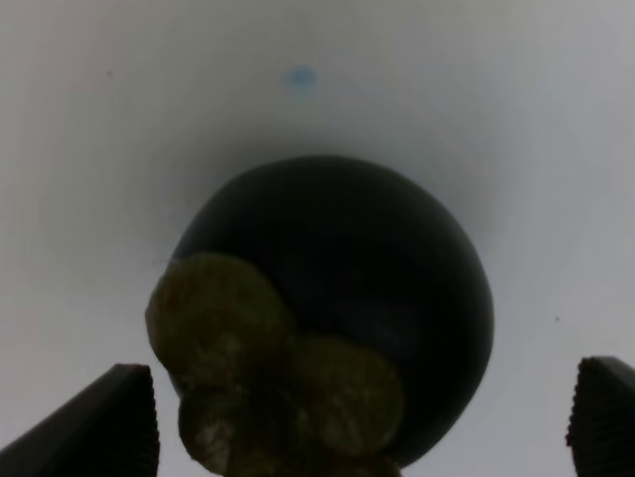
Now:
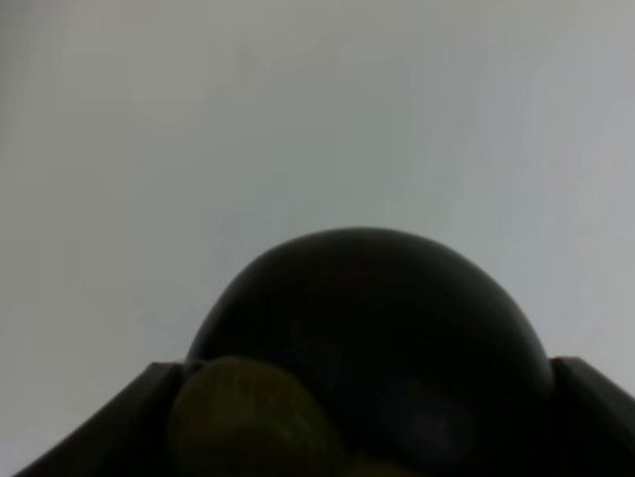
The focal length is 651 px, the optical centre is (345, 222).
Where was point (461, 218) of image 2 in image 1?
out of view
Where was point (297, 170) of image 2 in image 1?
out of view
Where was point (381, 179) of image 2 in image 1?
out of view
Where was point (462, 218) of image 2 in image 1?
out of view
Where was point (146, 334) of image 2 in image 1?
out of view
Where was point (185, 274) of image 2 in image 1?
out of view
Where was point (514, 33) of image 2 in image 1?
out of view
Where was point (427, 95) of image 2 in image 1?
out of view
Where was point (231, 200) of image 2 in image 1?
out of view
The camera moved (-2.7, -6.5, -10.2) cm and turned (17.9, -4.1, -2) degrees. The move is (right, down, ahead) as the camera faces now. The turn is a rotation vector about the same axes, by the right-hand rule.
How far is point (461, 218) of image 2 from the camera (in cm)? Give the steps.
Same point in image 1: out of view, so can't triangulate
Estimated depth ≈ 24.0 cm
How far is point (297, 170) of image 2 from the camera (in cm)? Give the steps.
Same point in image 1: out of view, so can't triangulate
Estimated depth ≈ 24.3 cm
